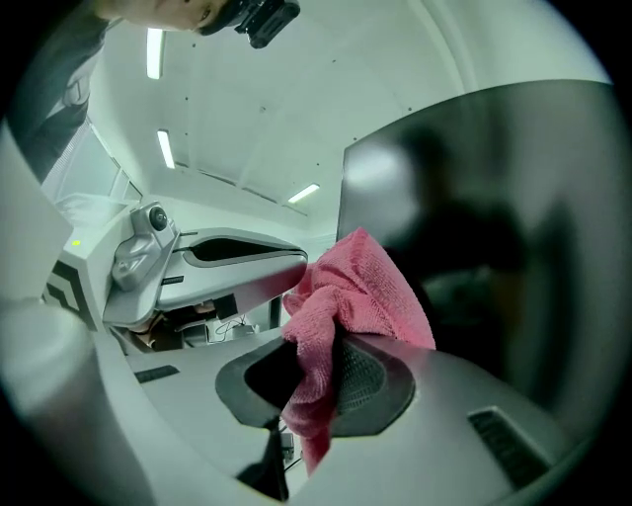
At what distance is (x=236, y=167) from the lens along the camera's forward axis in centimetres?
312.3

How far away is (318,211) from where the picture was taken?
4866mm

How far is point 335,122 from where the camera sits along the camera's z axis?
189.1 centimetres

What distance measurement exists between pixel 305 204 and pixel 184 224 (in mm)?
3472

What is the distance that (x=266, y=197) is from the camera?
170.41 inches

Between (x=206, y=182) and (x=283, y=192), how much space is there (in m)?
2.197

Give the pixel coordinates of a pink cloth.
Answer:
(360,288)

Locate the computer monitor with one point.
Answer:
[483, 197]

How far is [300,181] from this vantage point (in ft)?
11.702

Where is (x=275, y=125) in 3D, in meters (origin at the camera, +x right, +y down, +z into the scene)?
(-0.710, -2.175, 2.010)

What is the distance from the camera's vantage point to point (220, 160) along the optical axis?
2.851m

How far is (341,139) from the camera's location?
2.226m

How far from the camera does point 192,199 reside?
10.067ft

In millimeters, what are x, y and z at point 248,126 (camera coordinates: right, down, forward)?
(-1213, -2241, 2028)

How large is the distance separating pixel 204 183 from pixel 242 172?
1151mm

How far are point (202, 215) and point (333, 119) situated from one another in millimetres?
3627
